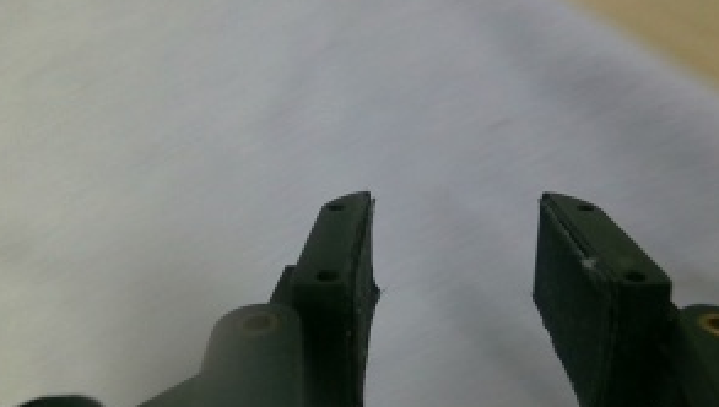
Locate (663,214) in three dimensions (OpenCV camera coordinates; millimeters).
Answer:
(87, 3, 144)

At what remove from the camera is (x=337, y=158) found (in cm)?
17.3

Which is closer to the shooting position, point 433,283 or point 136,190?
point 433,283

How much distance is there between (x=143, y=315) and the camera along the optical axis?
0.159 metres

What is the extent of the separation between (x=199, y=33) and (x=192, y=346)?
123 millimetres

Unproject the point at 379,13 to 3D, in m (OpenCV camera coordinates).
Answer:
(0.008, -0.072, 0.201)

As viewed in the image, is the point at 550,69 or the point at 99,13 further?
the point at 99,13

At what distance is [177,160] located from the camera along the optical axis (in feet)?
0.602

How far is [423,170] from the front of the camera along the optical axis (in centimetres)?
16.5

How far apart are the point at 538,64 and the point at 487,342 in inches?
3.81

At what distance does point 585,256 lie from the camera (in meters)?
0.079

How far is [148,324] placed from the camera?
0.515 ft

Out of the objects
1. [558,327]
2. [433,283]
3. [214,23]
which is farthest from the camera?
[214,23]

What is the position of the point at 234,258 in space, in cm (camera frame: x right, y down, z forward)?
(-3.7, 1.6, 16.2)

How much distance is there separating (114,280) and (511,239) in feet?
0.389

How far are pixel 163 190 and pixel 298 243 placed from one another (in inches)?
2.02

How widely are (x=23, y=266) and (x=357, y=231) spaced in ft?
0.438

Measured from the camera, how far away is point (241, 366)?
0.063 metres

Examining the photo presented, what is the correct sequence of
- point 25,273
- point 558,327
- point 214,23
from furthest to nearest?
point 214,23 > point 25,273 > point 558,327

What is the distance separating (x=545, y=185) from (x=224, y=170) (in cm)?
10.2

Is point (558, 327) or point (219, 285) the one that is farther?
point (219, 285)

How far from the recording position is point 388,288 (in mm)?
149

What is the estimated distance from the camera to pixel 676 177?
0.149 m
